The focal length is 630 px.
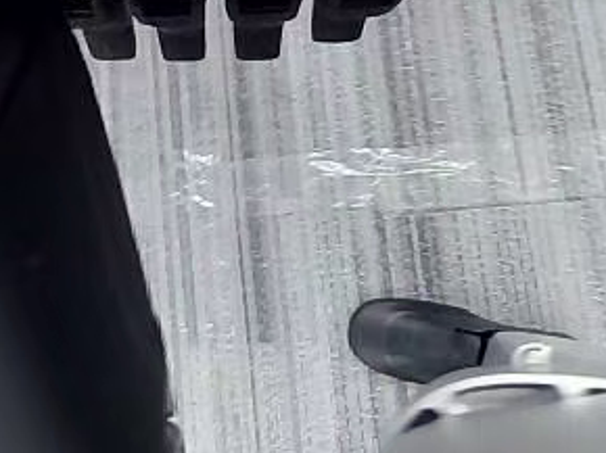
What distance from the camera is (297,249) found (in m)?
0.629

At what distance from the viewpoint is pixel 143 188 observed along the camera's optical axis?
640 millimetres

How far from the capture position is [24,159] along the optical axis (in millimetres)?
51

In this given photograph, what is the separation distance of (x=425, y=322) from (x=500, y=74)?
0.242 meters

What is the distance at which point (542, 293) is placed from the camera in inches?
24.09

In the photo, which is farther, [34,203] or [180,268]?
[180,268]

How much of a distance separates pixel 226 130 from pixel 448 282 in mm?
253

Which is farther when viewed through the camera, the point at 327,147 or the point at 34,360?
the point at 327,147

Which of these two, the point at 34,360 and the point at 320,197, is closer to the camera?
the point at 34,360

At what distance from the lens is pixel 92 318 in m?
0.061

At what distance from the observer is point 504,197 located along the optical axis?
616mm

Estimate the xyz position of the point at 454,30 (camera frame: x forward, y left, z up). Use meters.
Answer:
(0.623, -0.147, 0.192)

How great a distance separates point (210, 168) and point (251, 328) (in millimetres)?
163

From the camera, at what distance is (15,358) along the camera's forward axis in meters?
0.053

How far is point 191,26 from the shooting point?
116mm

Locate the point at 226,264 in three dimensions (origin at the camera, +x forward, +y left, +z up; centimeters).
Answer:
(63.3, 7.6, -3.7)

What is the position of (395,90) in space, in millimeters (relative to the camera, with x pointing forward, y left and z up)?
(625, -91, 133)

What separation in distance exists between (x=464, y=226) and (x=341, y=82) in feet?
0.581

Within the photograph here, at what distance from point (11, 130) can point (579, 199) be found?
24.52 inches

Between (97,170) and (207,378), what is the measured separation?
0.595 meters

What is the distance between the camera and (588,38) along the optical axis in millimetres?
615
